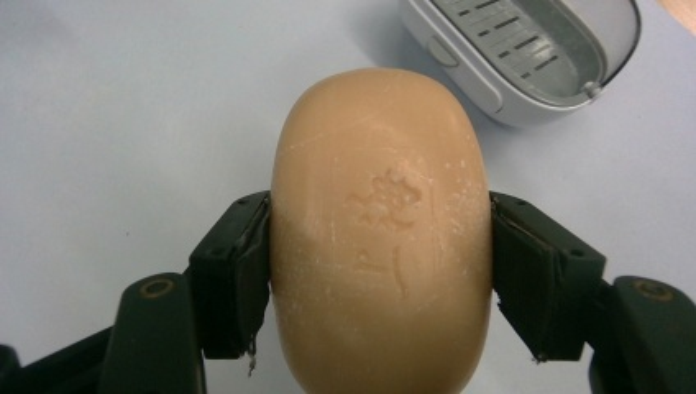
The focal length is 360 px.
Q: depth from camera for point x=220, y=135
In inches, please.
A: Around 8.3 inches
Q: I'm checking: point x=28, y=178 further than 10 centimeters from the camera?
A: Yes
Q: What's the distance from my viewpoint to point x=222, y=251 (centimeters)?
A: Around 6.9 centimeters
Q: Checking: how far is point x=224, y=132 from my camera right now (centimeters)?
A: Around 21.0 centimeters
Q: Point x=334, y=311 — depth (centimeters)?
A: Around 7.3 centimeters
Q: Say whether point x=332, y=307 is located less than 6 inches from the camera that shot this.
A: Yes
